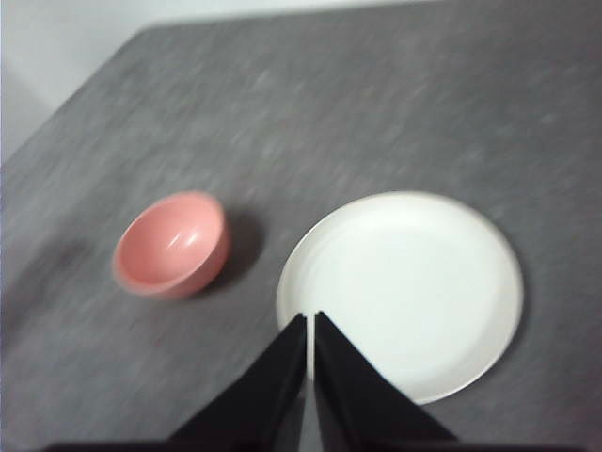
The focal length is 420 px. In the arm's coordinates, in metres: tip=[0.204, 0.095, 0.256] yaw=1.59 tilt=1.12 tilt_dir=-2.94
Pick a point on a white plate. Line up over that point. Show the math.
White plate: at (403, 288)
Where the gripper would land: below the image
Gap right in the image ~ 0.009 m
Gap up in the image ~ 0.149 m
Image right, in the arm's axes = (cos(yaw), sin(yaw)) = (cos(1.59), sin(1.59)) = (-0.019, 1.000)
Image up, in the arm's axes = (-sin(yaw), cos(yaw)) = (-1.000, -0.019)
Move = gap right * image right + gap up * image up = 0.009 * (-0.019, 1.000) + 0.149 * (-1.000, -0.019) = (-0.149, 0.006) m
Target = tip + move = (0.204, 0.095) + (-0.149, 0.006) = (0.055, 0.101) m
Distance to move = sqrt((-0.149)**2 + 0.006**2) = 0.149 m
Already lined up (within 0.02 m)? 0.149 >= 0.02, so no
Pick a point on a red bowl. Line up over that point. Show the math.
Red bowl: at (173, 244)
Where the gripper would land: below the image
Gap right in the image ~ -0.236 m
Gap up in the image ~ 0.244 m
Image right, in the arm's axes = (cos(yaw), sin(yaw)) = (cos(1.59), sin(1.59)) = (-0.019, 1.000)
Image up, in the arm's axes = (-sin(yaw), cos(yaw)) = (-1.000, -0.019)
Move = gap right * image right + gap up * image up = -0.236 * (-0.019, 1.000) + 0.244 * (-1.000, -0.019) = (-0.240, -0.241) m
Target = tip + move = (0.204, 0.095) + (-0.240, -0.241) = (-0.036, -0.146) m
Distance to move = sqrt((-0.240)**2 + (-0.241)**2) = 0.340 m
Already lined up (within 0.02 m)? 0.340 >= 0.02, so no
